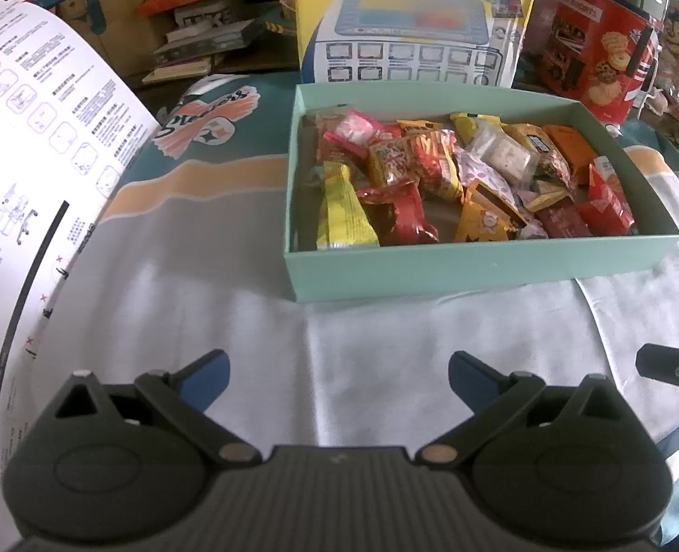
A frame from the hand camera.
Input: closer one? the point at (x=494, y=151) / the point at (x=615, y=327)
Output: the point at (x=615, y=327)
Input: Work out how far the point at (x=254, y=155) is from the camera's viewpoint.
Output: 35.6 centimeters
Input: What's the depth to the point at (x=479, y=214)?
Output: 25.4 centimeters
